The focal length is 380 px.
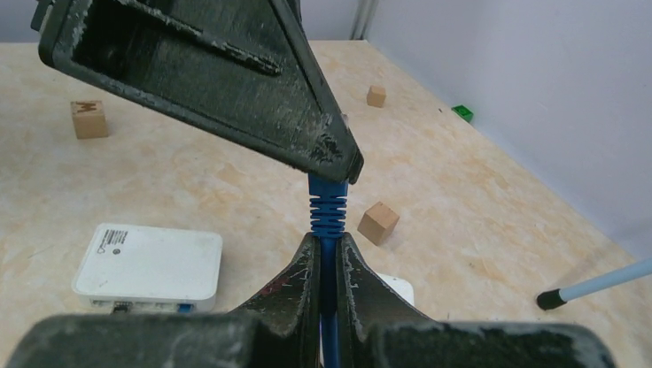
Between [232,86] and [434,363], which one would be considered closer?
[434,363]

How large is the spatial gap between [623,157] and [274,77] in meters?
0.619

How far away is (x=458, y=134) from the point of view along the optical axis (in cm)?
65.5

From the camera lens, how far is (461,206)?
507 mm

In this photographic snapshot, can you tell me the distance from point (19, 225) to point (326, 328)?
33.6 centimetres

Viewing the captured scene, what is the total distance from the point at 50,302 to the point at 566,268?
1.782ft

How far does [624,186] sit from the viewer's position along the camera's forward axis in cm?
54.5

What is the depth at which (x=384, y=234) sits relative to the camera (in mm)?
410

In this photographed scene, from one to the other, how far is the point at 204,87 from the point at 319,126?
3.5cm

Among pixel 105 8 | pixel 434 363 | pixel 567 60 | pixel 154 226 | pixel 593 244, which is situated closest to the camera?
pixel 434 363

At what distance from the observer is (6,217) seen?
33.9 cm

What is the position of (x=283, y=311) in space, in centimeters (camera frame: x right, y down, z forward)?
(-0.8, 2.5, 7.5)

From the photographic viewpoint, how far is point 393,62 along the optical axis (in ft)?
2.779

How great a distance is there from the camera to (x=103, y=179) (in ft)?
1.293

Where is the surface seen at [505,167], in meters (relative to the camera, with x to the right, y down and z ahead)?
(0.293, -0.027, 0.612)

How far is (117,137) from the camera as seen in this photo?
44.3cm

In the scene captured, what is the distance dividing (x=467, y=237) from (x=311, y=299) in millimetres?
422

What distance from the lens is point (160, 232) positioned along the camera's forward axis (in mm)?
337

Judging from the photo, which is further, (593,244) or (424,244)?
(593,244)

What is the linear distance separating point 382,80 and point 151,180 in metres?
0.476

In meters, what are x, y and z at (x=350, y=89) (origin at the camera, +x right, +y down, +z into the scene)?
(0.043, -0.164, 0.669)

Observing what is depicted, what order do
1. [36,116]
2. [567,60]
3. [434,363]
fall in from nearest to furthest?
[434,363] → [36,116] → [567,60]

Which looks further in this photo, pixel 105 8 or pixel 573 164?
pixel 573 164
